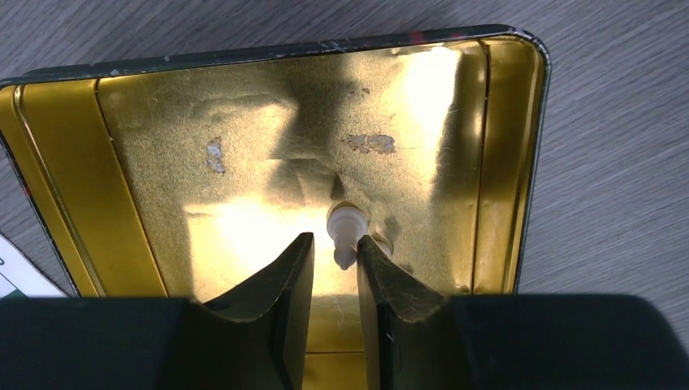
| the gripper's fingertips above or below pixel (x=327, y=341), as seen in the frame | above |
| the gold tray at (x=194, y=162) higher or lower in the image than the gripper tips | higher |
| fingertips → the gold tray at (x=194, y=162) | 7.6 cm |
